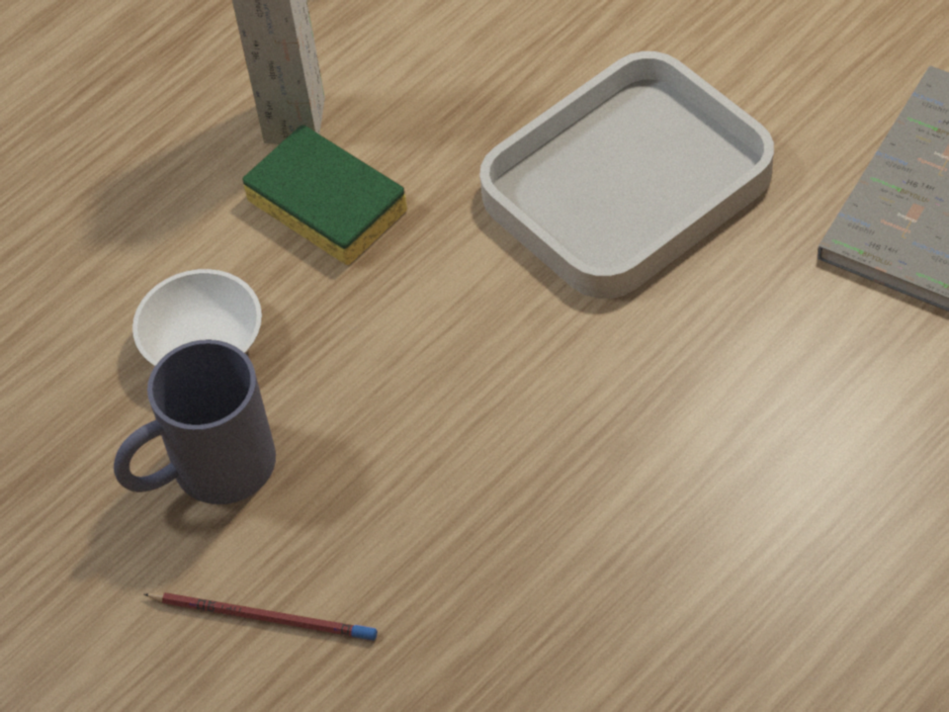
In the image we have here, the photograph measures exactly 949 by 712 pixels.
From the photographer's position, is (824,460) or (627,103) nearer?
(824,460)

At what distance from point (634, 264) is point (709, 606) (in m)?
0.245

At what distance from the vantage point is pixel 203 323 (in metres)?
1.483

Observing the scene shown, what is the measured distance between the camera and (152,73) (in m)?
1.622

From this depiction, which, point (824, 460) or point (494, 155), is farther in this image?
point (494, 155)

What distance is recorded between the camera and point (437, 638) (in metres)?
1.340

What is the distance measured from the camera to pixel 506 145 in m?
1.525

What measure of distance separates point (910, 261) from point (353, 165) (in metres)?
0.381

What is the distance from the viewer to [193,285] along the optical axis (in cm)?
148.5

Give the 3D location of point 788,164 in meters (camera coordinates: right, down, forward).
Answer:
(0.216, -0.132, 1.531)

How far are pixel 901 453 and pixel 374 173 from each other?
404 mm

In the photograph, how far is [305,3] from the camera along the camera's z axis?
151.1cm

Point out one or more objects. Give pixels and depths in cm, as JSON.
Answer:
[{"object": "tray", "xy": [627, 173], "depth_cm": 153.3}, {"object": "pencil", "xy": [266, 615], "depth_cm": 134.9}]

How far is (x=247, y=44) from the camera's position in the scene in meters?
1.490

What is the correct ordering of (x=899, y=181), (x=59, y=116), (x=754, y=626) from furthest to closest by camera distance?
(x=59, y=116) → (x=899, y=181) → (x=754, y=626)

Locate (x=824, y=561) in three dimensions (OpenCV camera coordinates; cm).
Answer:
(21.3, 12.5, 135.2)

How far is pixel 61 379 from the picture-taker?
4.823 ft

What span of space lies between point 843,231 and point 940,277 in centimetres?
7.2
